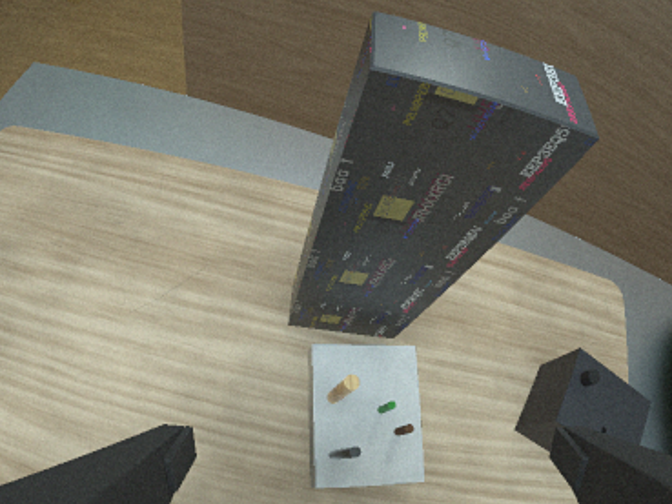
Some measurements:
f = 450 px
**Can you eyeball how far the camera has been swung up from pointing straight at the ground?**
29 degrees

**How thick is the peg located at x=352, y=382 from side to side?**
0.7 centimetres

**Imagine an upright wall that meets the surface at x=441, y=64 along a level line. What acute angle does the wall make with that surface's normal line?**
0 degrees

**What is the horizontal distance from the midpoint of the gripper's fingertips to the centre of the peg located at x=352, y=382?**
3.6 centimetres

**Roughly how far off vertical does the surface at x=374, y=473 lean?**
90 degrees

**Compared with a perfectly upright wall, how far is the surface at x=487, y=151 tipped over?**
0 degrees

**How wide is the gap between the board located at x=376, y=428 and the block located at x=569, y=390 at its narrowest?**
7.5 centimetres

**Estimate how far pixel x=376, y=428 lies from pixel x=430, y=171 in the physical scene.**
15.9 centimetres

